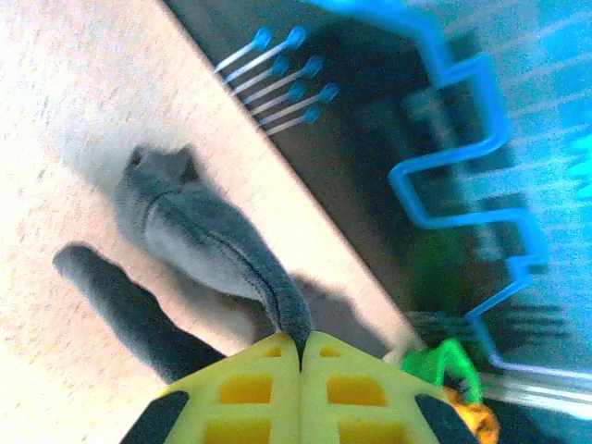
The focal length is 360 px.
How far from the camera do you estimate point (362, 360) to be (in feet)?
0.246

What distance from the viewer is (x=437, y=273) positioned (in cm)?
63.3

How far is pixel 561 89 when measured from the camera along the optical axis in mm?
345

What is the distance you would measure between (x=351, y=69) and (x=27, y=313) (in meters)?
0.393

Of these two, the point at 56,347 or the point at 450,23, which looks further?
the point at 450,23

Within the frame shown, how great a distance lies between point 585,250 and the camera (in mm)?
479

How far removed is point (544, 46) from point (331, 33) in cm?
20.2

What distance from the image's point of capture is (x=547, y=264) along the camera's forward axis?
0.523 m

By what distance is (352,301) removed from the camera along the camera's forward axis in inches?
25.56

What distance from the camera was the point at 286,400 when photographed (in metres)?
0.062

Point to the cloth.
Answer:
(217,250)

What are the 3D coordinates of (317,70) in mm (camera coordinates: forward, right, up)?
(424, 26, 178)

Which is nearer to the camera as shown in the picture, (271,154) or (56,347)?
(56,347)

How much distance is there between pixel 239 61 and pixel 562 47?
34.1 centimetres

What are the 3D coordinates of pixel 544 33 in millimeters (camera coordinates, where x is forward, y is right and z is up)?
(317, 221, 167)

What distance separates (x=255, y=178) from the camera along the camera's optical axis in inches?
19.78

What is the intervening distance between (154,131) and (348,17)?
0.782 feet

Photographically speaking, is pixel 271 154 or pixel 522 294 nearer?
pixel 271 154
